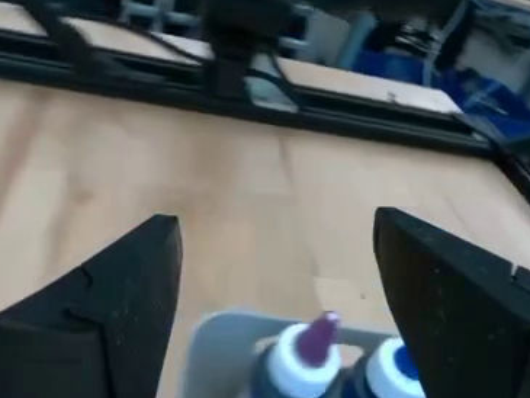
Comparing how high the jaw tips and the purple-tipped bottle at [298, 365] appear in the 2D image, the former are higher.
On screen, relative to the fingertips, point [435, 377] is lower.
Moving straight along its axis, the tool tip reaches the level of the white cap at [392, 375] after 58 millimeters.
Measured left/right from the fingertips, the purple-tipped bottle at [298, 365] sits 16 millimeters to the right.
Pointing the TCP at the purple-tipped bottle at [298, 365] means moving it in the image down.
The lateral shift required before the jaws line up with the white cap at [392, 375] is 57 millimeters to the right.
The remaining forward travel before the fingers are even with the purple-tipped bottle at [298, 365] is 52 millimeters.
